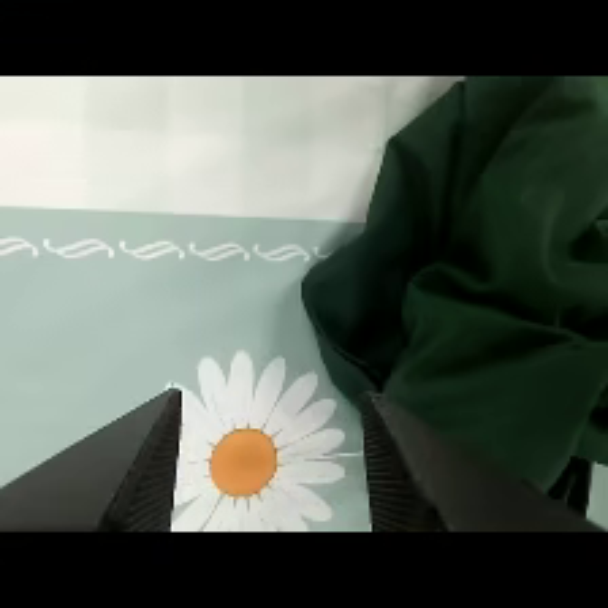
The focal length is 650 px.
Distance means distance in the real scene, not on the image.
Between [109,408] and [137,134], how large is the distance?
135 millimetres

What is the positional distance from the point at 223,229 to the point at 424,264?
116 millimetres

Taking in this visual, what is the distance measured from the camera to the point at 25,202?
30.3cm

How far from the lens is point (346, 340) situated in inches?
14.11

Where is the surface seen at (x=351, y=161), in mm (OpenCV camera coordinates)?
(38, -85, 362)

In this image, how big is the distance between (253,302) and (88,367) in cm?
9.0

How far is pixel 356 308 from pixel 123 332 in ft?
0.412

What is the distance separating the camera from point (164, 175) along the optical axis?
325mm

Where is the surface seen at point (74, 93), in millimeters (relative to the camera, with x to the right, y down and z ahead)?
(-99, -105, 309)

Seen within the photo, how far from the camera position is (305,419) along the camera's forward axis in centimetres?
35.8

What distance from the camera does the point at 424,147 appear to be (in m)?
0.365

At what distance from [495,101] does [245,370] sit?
204 mm

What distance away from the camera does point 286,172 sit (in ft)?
1.143

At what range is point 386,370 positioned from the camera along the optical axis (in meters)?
0.362

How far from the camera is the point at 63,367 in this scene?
31.2 centimetres

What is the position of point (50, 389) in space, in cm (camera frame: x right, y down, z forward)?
(-11.1, 3.6, 31.1)

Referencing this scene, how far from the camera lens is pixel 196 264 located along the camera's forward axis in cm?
33.3

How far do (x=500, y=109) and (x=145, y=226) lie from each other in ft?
0.675
